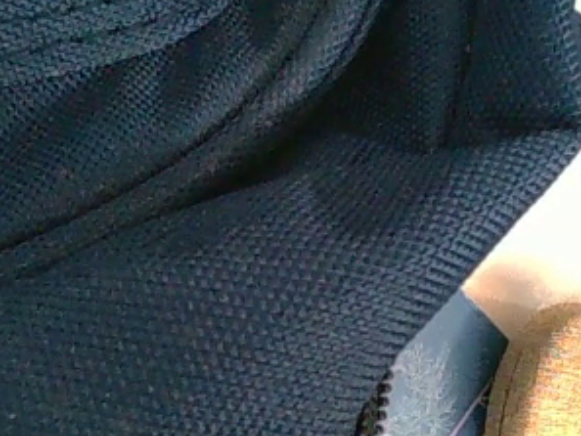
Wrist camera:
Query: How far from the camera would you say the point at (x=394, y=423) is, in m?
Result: Looks like 0.211 m.
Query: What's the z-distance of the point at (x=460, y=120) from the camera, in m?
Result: 0.119 m or so.
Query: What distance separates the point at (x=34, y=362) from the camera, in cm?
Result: That's 8.2 cm.
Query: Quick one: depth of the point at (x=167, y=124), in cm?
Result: Roughly 13.4 cm from the viewpoint.
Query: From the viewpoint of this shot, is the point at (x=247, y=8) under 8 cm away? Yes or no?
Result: no
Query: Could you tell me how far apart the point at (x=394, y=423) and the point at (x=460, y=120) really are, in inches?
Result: Straight line: 4.6 in.
